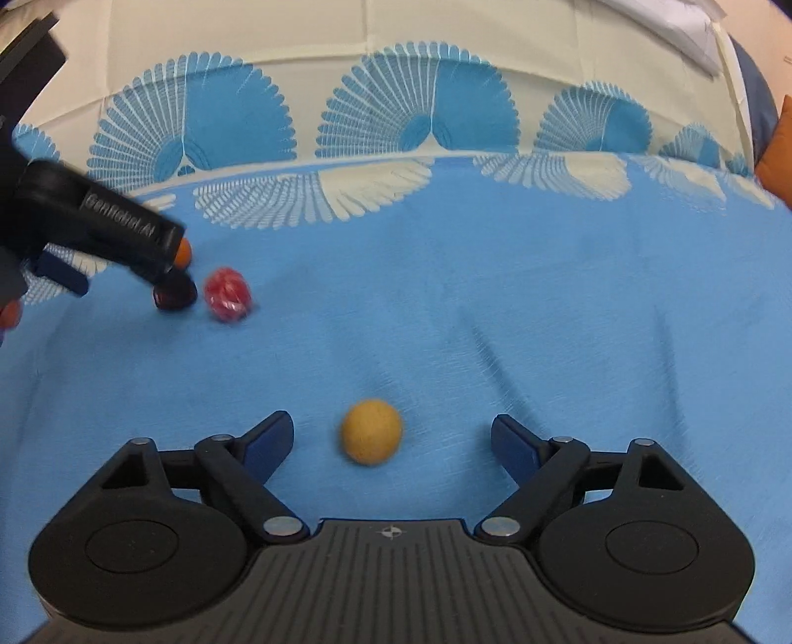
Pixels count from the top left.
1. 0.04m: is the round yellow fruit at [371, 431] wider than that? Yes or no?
no
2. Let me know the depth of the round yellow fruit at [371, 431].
I'd estimate 138mm.
